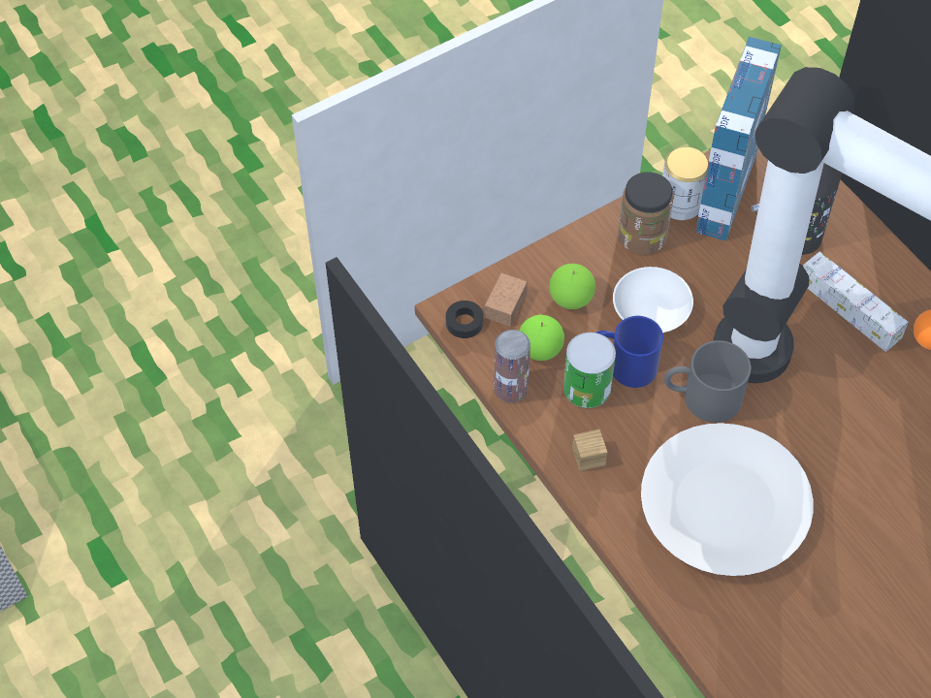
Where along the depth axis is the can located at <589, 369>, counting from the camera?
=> 2.45 m
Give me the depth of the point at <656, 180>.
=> 2.62 m
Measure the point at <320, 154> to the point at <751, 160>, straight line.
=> 0.73 m
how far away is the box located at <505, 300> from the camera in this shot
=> 2.61 m
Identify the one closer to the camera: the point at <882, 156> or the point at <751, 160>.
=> The point at <882, 156>
